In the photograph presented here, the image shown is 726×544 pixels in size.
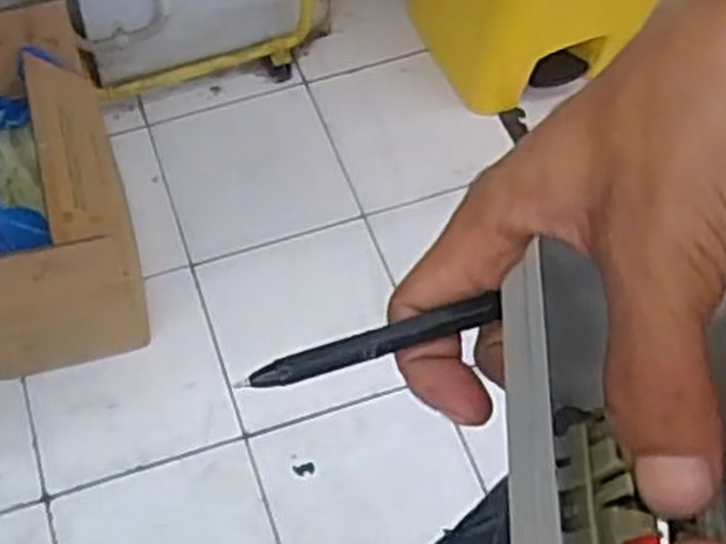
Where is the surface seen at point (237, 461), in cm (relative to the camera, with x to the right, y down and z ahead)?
(-18.1, 27.1, 128.9)

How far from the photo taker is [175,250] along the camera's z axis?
144.4cm

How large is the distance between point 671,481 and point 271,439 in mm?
1133

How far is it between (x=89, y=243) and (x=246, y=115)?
1.891 ft

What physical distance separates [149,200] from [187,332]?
25.8cm

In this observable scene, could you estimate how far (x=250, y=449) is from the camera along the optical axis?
1291 mm

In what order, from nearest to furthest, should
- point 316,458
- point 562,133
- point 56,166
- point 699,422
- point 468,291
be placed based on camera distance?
point 699,422 → point 562,133 → point 468,291 → point 56,166 → point 316,458

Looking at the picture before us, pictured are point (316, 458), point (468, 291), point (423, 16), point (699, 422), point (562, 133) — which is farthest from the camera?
point (423, 16)

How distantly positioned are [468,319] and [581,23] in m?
1.374

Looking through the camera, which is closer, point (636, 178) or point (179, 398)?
point (636, 178)

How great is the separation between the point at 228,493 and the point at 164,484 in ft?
0.308

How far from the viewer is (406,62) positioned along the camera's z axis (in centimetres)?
163.6

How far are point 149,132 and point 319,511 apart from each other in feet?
2.339

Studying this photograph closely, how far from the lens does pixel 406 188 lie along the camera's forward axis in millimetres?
1565

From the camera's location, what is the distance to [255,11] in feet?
5.110

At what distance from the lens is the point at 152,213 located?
1477 millimetres

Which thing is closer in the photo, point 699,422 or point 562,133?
point 699,422

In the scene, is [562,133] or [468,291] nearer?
[562,133]

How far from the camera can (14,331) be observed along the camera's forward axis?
3.942ft

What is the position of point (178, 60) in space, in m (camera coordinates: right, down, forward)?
(-0.327, -0.377, 1.553)

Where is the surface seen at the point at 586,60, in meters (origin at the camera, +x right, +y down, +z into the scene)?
(0.378, -0.366, 1.602)

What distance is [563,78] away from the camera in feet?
5.258

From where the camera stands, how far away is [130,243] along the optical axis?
116.5 centimetres
